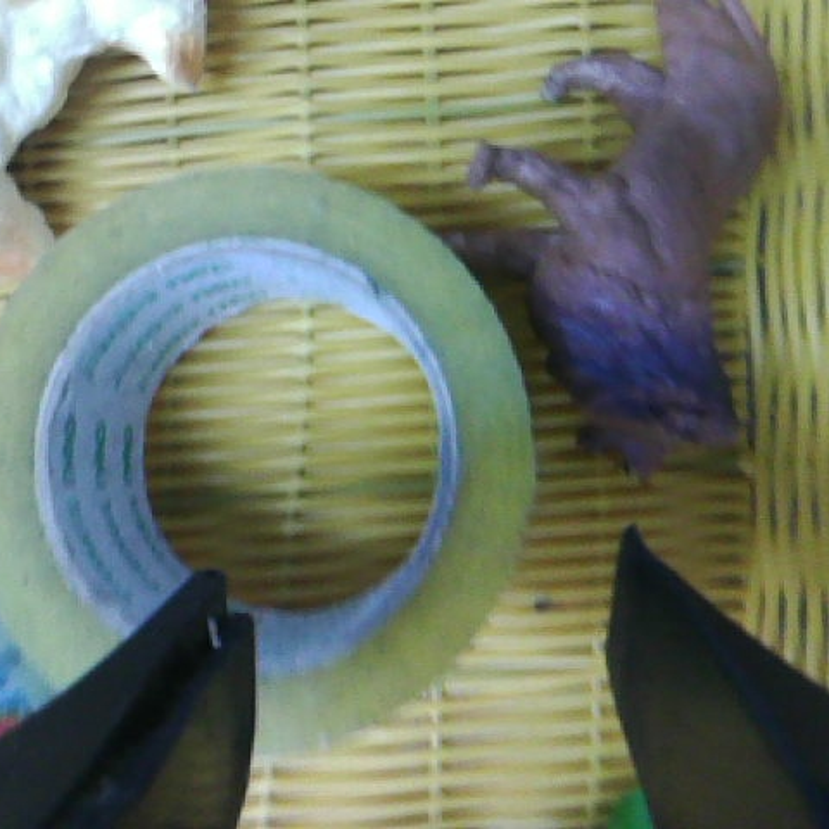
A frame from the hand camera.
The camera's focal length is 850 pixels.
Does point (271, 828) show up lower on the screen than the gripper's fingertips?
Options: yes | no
yes
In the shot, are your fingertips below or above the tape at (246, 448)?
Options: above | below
below
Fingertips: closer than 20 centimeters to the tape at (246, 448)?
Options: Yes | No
Yes
